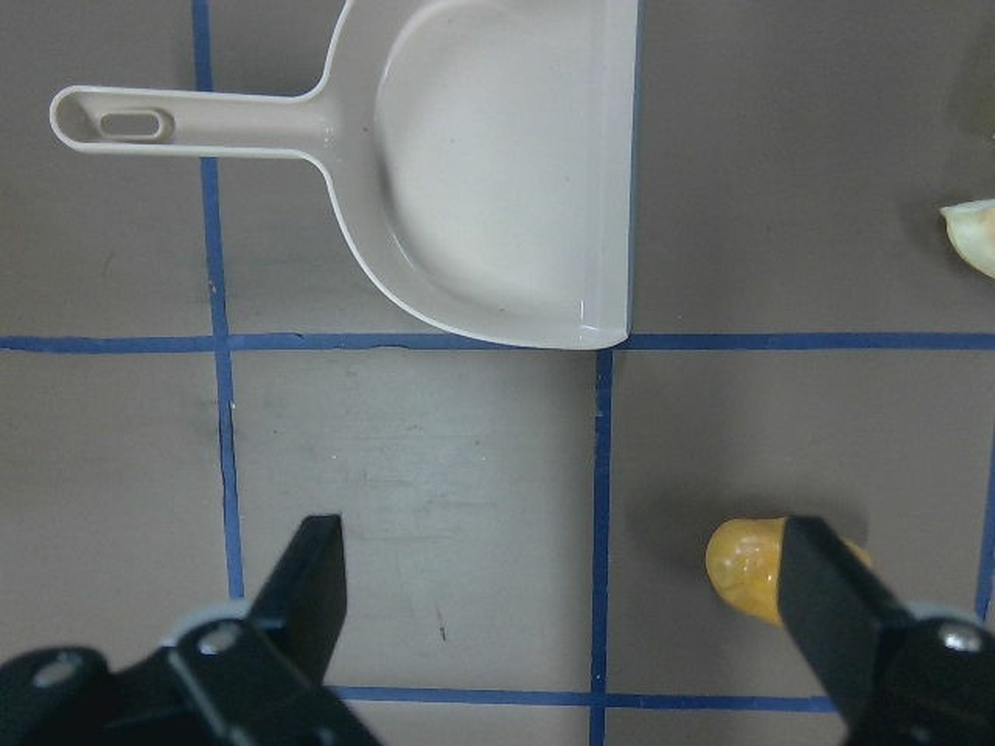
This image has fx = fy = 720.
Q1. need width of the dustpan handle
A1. 3cm

